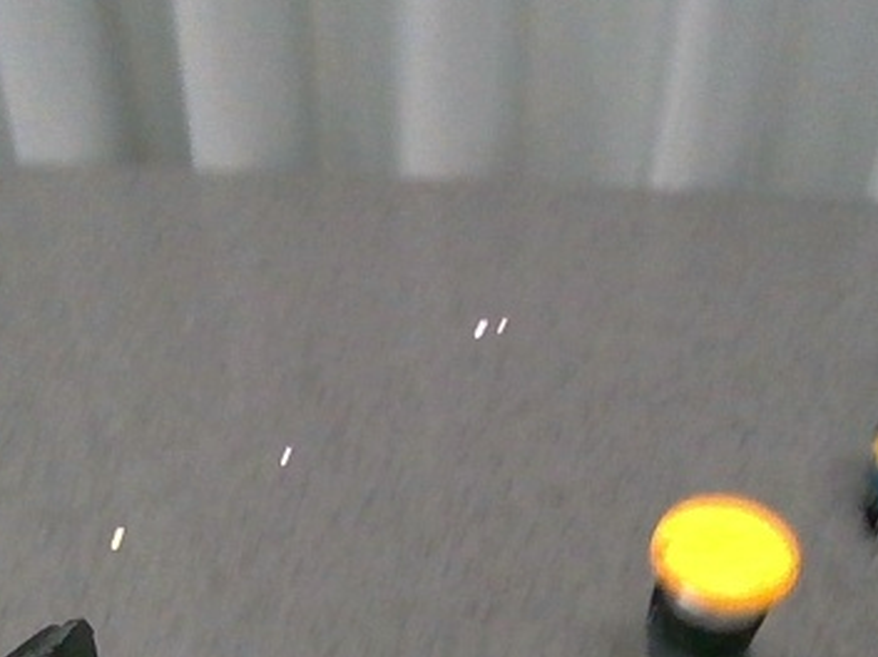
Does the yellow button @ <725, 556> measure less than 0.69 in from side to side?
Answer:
no
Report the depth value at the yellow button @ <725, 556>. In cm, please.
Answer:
about 26.1 cm
